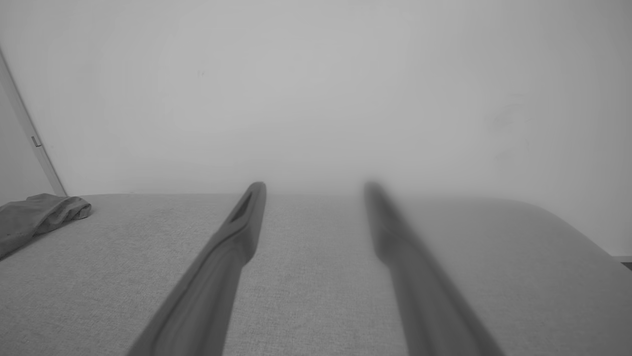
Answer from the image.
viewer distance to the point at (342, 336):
225 mm
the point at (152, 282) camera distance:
289 mm
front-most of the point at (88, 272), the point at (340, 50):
The point at (88, 272)
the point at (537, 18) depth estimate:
484 mm
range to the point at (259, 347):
217 mm
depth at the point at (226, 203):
478 mm
